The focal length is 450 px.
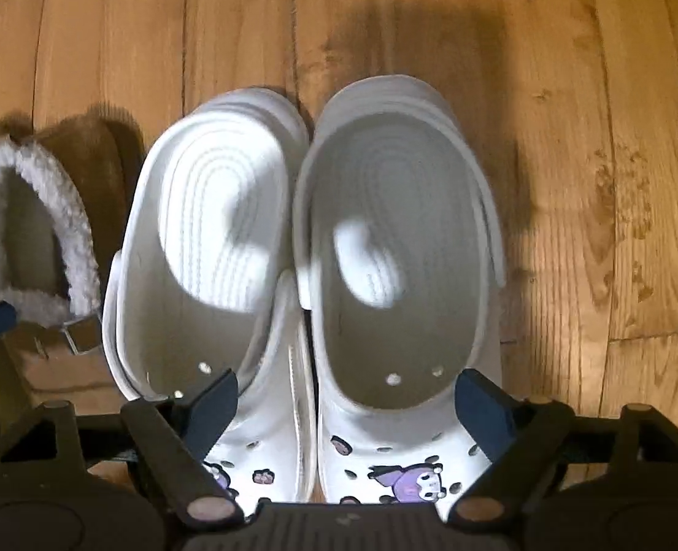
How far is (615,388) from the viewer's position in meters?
0.27

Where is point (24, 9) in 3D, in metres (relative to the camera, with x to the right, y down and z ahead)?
(-0.259, -0.216, 0.262)

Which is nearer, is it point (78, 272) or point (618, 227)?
point (78, 272)

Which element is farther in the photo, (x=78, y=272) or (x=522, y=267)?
(x=522, y=267)

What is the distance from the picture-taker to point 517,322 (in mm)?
271

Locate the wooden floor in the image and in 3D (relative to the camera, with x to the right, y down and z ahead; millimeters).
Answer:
(620, 91), at (184, -120, 241)

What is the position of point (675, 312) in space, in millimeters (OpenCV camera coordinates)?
(237, 27, 260)

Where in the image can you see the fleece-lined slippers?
(7,226)

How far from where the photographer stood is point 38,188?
18.7 centimetres

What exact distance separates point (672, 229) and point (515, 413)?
25.9cm

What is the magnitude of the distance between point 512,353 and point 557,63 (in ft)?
0.61

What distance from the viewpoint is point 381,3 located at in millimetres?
247

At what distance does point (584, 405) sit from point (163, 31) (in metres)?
0.38

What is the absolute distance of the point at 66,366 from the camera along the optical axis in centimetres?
30.2

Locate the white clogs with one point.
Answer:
[307, 244]

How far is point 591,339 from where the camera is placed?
10.56 inches

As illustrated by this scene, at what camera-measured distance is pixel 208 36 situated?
0.26m

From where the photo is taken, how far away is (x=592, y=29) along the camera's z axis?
235mm

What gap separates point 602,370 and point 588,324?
0.120 ft
